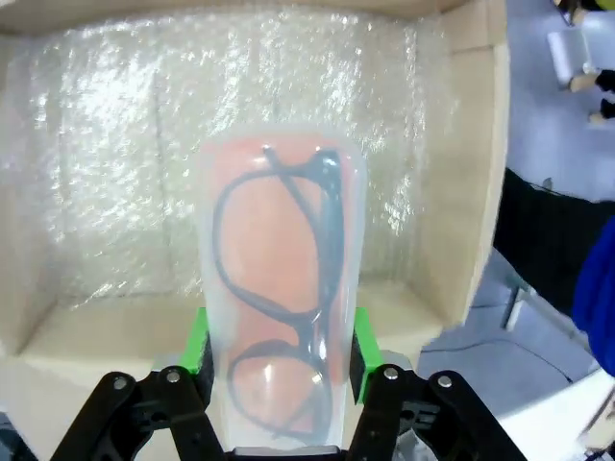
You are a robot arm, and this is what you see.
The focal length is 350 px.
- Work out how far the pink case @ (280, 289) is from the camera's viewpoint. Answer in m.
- 0.117 m
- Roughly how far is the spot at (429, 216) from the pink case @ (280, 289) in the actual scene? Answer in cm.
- 19.8 cm
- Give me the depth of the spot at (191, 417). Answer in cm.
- 7.7 cm
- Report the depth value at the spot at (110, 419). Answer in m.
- 0.073 m
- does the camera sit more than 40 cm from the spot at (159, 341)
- no
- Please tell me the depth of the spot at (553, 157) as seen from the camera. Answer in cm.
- 140.9 cm
